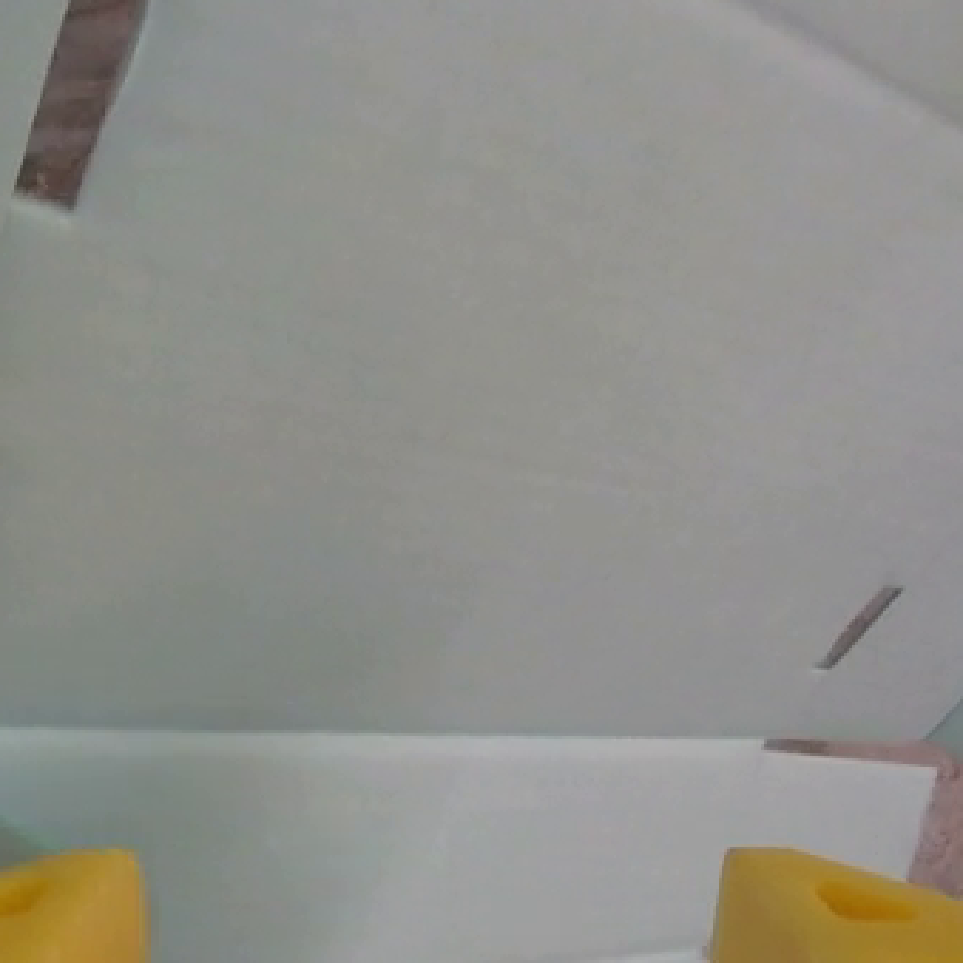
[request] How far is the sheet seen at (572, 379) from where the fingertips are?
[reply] I'd put it at 5.8 cm.
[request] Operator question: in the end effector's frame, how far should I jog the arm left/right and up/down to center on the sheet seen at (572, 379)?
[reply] It's 1.5 cm right and 3.0 cm up in the gripper's frame.
